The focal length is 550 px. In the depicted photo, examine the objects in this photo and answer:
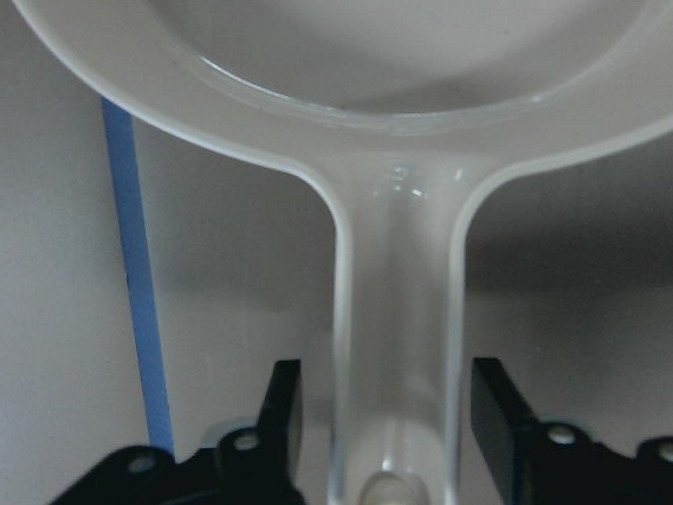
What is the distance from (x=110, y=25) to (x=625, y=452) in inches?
9.20

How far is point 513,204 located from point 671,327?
0.247 feet

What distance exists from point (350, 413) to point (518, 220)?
9.2cm

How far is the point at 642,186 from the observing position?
0.187 meters

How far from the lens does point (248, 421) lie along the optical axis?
0.218 m

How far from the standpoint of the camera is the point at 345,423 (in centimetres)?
15.1

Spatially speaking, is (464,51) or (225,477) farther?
(464,51)

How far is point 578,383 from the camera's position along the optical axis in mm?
207

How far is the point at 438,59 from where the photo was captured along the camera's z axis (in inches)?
6.96

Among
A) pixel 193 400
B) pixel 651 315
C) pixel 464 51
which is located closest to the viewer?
pixel 464 51

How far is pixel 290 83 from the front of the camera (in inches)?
7.16

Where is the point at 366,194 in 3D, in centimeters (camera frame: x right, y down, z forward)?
(0.8, -1.6, 14.9)

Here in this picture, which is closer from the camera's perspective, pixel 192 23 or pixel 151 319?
pixel 192 23

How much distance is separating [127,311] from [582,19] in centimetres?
18.7

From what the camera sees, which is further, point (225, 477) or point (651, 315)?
point (651, 315)

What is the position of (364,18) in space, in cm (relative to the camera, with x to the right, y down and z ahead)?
(0.9, -7.5, 17.5)

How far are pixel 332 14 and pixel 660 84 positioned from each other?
0.098m

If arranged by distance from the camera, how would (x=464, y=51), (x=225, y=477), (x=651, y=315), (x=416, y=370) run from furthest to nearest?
(x=651, y=315) > (x=464, y=51) > (x=416, y=370) > (x=225, y=477)

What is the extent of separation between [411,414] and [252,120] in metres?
0.097

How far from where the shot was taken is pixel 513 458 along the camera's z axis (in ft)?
0.366

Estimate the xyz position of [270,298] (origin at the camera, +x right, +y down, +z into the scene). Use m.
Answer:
(-0.024, 0.017, 0.206)

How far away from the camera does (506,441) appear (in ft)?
0.378

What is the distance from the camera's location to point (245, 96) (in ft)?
0.588
